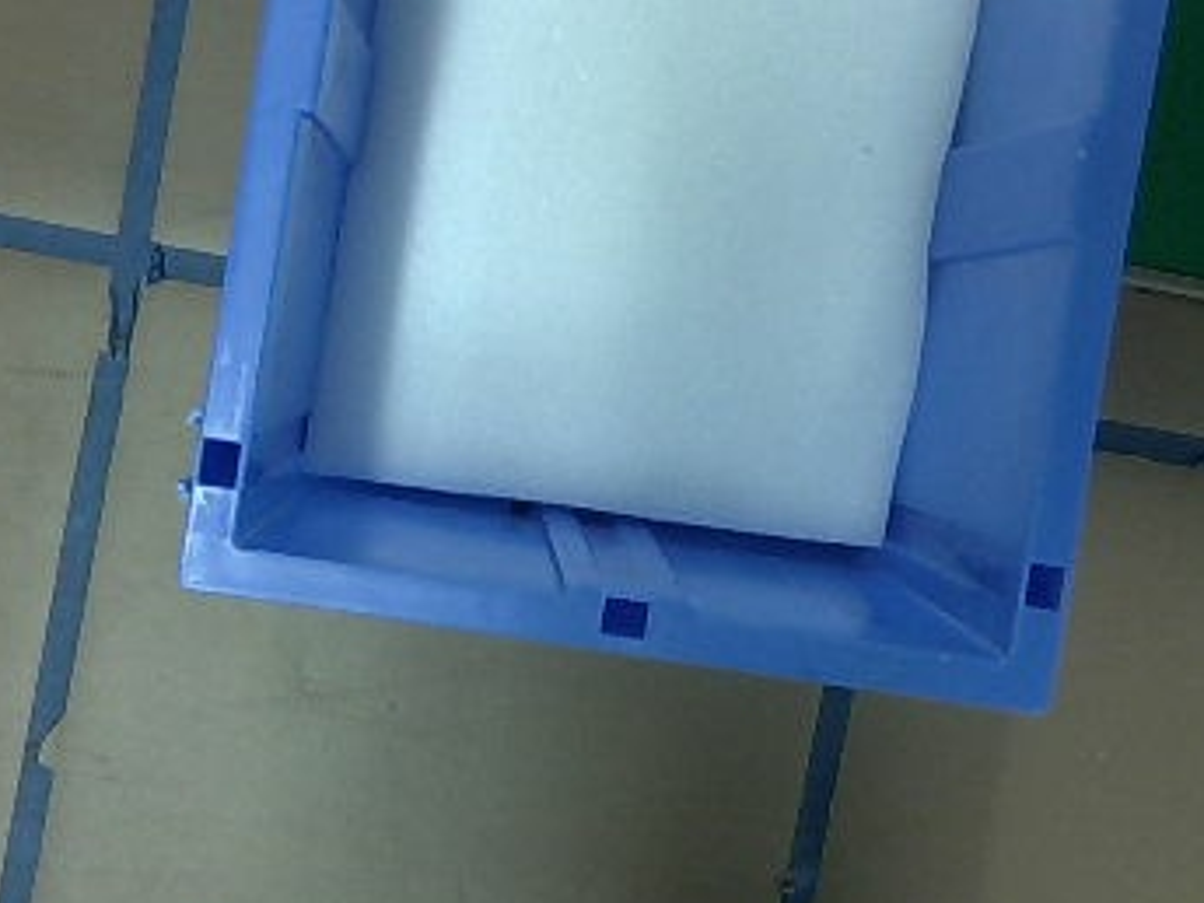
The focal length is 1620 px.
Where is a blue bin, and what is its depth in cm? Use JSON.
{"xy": [957, 607], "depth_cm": 40.4}
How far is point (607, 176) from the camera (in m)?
0.457
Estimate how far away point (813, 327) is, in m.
0.462
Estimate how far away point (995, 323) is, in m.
0.410
